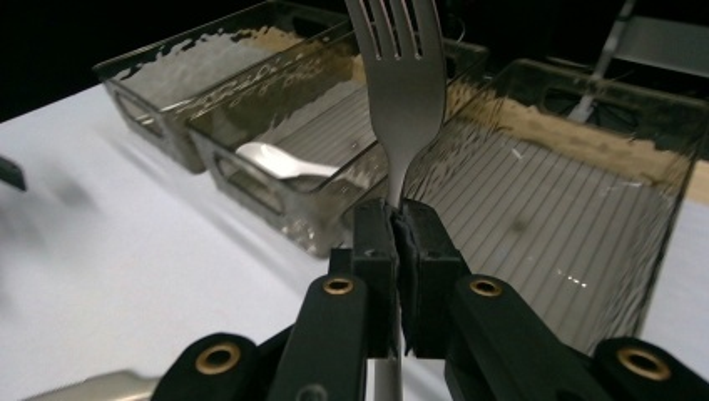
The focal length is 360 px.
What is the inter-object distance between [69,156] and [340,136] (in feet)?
1.03

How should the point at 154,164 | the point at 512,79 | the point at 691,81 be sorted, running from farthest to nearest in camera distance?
the point at 691,81 → the point at 154,164 → the point at 512,79

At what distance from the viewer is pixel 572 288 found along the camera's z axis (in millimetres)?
257

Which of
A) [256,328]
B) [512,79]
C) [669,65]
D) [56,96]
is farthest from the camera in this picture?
[669,65]

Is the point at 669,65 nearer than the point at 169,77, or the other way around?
the point at 169,77

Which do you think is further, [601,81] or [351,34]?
[351,34]

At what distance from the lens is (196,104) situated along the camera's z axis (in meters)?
0.34

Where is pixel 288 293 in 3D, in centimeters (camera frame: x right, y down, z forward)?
(-4.9, 6.9, 27.0)

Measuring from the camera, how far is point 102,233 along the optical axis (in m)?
0.33

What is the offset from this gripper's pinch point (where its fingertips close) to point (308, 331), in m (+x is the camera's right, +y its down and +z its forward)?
(-0.016, 0.014, -0.056)

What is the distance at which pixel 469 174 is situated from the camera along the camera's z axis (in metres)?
0.34

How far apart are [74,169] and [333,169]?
290 millimetres

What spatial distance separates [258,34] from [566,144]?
440mm

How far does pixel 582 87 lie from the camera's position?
0.32 m

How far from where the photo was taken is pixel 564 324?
0.24 metres

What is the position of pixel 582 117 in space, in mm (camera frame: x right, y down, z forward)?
(216, -78, 341)

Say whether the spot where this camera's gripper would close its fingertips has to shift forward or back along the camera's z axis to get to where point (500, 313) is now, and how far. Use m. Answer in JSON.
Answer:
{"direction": "back", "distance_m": 0.051}

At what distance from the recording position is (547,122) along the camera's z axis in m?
0.36

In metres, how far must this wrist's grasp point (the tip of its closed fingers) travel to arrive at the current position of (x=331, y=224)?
0.16

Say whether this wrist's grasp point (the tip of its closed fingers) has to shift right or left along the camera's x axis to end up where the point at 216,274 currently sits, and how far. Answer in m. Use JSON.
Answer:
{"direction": "left", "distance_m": 0.117}

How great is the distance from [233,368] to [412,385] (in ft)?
0.64

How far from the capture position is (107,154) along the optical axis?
1.347 ft

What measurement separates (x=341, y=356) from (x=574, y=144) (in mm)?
372

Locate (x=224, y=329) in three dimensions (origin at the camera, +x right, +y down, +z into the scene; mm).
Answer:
(-90, 91, 253)

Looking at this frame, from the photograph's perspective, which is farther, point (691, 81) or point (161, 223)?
point (691, 81)

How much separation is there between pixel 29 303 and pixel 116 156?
7.17 inches

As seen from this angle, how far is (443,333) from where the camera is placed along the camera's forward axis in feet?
0.24
